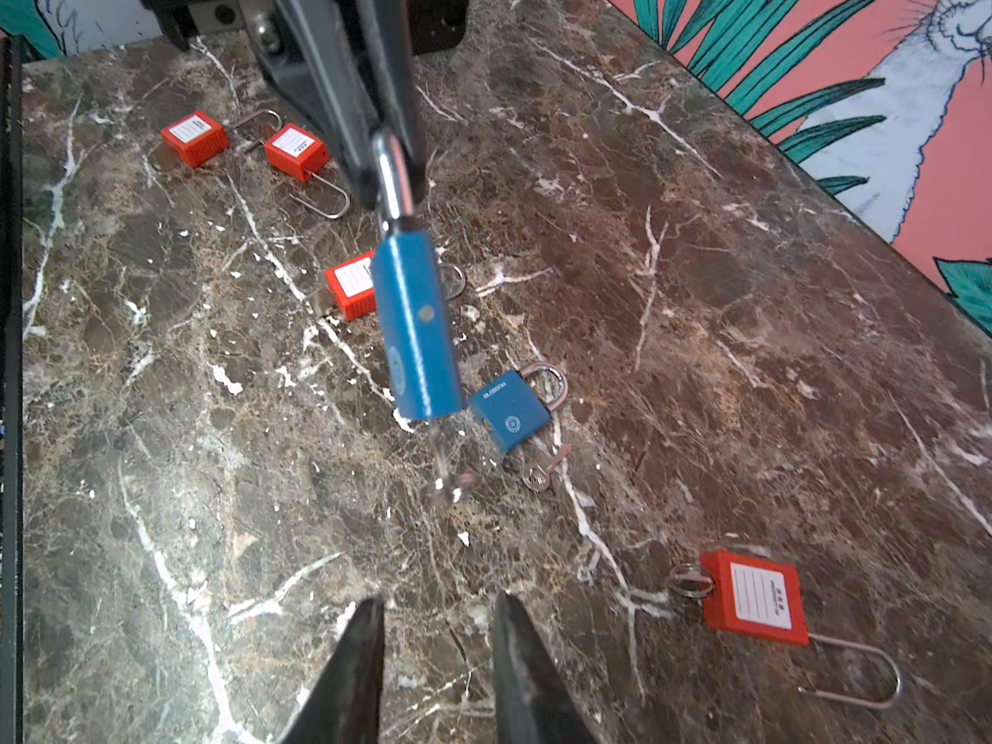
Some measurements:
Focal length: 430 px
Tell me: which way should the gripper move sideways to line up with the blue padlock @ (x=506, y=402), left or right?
right
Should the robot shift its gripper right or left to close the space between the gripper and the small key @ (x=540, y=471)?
right
